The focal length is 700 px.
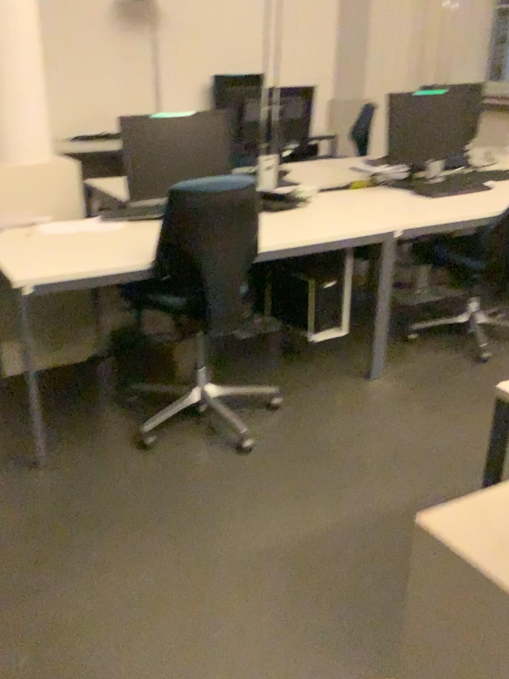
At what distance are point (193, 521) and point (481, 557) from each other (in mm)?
1733

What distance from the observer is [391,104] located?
382 cm

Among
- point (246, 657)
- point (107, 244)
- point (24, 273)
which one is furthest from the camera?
point (107, 244)

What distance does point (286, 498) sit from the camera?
7.96 feet

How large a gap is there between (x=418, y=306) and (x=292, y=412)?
1451mm

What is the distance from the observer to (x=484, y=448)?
2.73 meters

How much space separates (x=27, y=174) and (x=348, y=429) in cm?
178

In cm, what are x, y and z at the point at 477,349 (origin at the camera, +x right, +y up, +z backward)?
(114, -5, -363)

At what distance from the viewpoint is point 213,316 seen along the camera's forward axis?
8.55 feet

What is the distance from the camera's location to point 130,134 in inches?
123

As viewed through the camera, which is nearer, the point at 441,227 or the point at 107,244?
the point at 107,244

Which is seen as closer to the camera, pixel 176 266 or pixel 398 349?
pixel 176 266

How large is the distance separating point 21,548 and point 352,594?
1019 mm

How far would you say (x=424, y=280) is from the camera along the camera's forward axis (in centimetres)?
436

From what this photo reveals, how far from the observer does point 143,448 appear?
272cm

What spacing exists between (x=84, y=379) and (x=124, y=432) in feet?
1.88

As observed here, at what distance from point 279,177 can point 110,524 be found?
87.8 inches

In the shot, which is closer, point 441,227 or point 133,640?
point 133,640

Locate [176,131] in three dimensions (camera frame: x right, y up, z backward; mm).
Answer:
(-351, 939, -3184)

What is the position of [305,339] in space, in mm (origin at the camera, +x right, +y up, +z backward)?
(254, -1, -3506)

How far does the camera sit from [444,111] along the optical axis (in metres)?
3.83

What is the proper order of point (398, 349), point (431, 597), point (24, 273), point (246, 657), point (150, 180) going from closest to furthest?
point (431, 597)
point (246, 657)
point (24, 273)
point (150, 180)
point (398, 349)

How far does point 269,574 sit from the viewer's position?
2.06m
